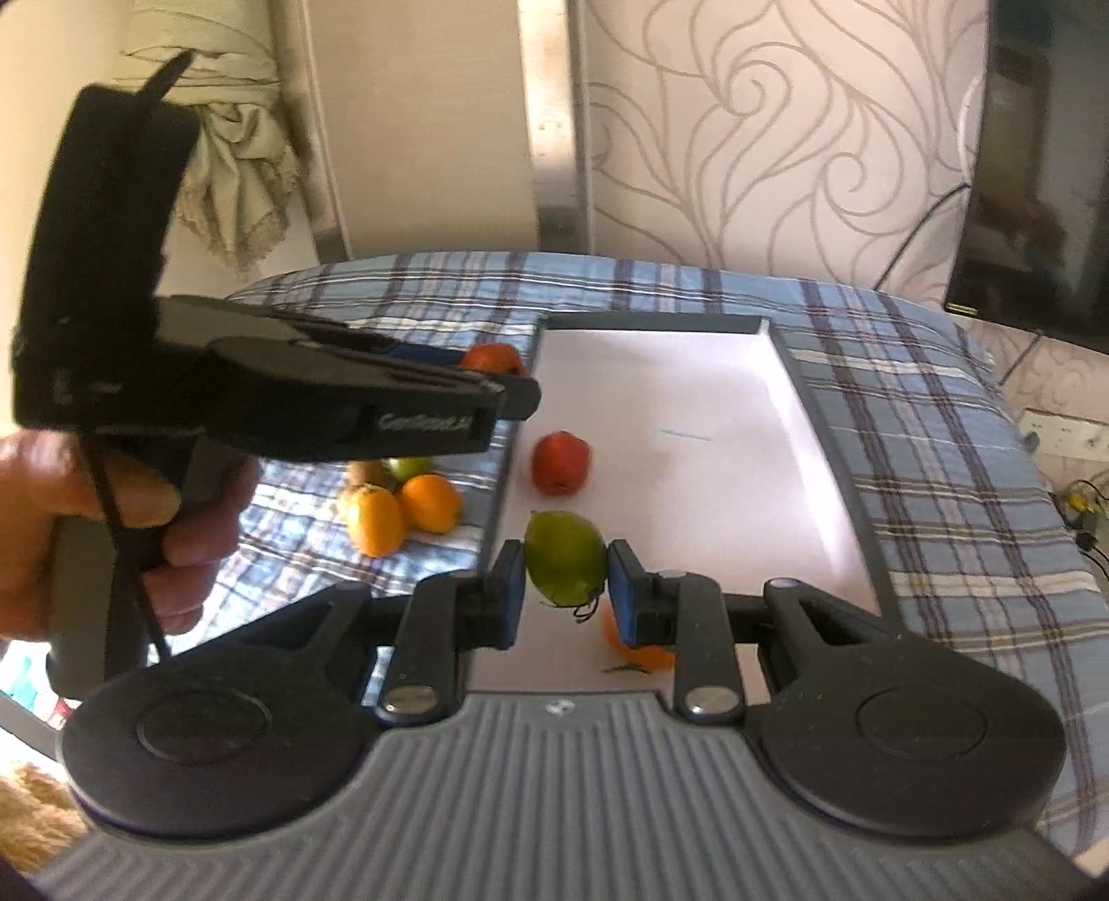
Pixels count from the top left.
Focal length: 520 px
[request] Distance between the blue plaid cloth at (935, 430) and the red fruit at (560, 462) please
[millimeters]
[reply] 276
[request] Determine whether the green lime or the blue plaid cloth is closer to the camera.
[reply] green lime
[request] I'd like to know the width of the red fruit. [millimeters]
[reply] 33
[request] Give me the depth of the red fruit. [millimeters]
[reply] 266
